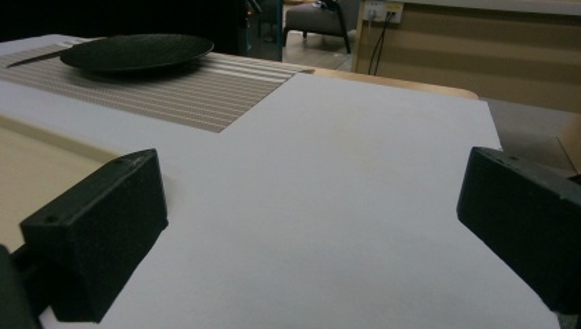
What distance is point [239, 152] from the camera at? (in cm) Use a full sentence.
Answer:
Along the camera's viewing axis, point [239, 152] is 25.6 cm out.
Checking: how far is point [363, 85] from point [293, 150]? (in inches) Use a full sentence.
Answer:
Point [363, 85] and point [293, 150] sit about 7.5 in from each other.
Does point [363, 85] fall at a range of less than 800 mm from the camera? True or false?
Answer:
true
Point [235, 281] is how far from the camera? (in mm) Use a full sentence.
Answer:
From the viewpoint of this photo, point [235, 281] is 155 mm away.
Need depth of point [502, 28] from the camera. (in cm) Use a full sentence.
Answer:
Point [502, 28] sits 119.1 cm from the camera.
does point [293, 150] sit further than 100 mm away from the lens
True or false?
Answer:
true
